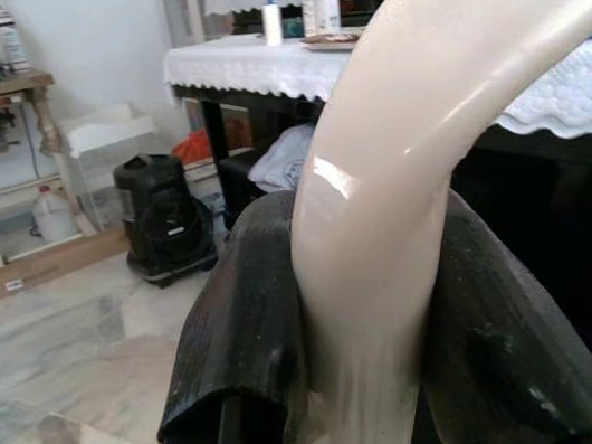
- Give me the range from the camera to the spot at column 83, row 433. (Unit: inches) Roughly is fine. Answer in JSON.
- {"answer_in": 41}
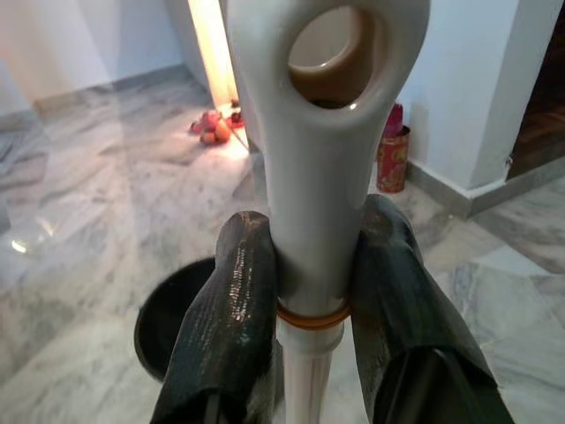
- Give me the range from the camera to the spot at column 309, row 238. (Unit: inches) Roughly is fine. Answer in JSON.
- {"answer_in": 3}
